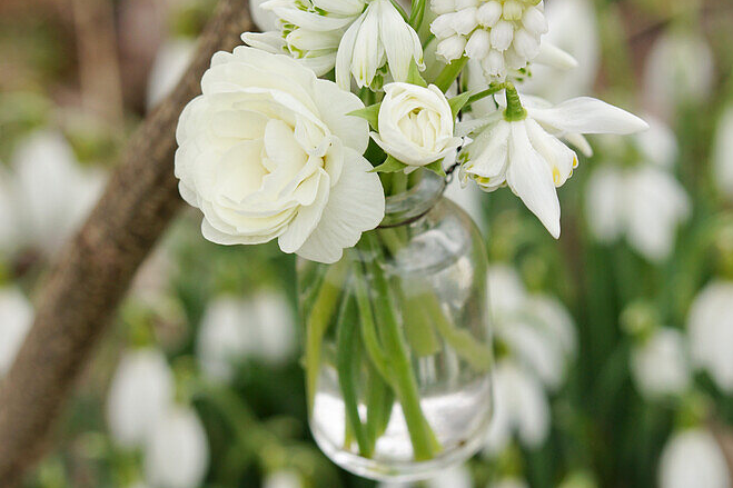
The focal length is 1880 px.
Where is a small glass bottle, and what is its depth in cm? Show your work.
Location: (400, 341)
Edge pixels: (386, 478), (421, 172)
Size in pixels = sqrt((421 - 386)^2 + (478 - 172)^2) = 308 px
True size ≈ 7.2 cm
Depth = focal length * true size / size in pixels = 1880 * 7.2 / 308 = 43.9 cm
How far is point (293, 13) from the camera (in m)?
0.362
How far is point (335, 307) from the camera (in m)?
0.436
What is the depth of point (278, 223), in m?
0.349
